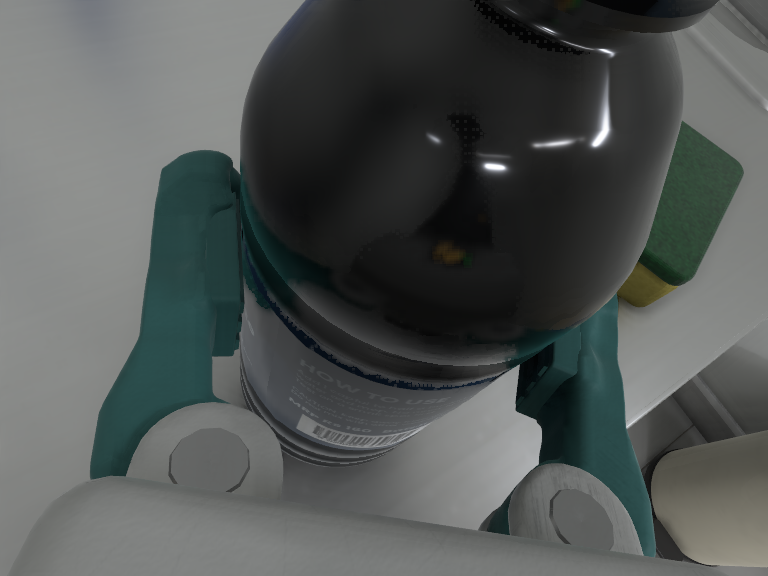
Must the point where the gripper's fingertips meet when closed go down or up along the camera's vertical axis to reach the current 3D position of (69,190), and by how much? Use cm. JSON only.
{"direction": "up", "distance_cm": 2.6}

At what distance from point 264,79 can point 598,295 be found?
0.053 metres

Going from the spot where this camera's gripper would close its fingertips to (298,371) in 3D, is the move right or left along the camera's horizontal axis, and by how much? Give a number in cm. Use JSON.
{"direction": "left", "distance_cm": 1.9}

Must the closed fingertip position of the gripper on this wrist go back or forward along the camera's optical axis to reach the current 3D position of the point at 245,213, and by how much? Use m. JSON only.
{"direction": "back", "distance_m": 0.039}

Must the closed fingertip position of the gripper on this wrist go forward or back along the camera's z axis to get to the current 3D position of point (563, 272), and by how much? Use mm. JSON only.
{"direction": "back", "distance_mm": 61}

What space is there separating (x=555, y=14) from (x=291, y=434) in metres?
0.120

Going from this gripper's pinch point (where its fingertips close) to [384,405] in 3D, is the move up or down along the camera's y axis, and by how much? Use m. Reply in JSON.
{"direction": "down", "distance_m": 0.034}

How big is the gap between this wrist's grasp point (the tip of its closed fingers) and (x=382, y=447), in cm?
5.7

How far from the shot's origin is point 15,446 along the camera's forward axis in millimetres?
162

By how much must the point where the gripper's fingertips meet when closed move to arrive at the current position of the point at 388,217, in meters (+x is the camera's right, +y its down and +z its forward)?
(-0.002, 0.004, -0.065)

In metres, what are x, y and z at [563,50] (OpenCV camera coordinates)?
(0.017, -0.023, 0.050)

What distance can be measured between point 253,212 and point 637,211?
50 millimetres

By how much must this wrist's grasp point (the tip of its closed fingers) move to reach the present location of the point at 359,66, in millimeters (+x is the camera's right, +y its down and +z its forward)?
(-5, -11, -68)

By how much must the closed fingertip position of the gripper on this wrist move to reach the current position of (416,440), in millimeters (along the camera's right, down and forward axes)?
(10, 69, 71)

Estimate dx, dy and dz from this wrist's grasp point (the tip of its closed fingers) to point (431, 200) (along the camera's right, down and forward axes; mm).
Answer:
(3, 3, -67)

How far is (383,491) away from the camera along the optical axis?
0.183 m

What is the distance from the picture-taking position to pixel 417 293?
0.062 metres

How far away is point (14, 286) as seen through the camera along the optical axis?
0.601ft

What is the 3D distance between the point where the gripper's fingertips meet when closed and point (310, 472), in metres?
0.099

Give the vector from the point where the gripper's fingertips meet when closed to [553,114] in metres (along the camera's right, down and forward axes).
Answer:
(0.014, -0.005, -0.071)
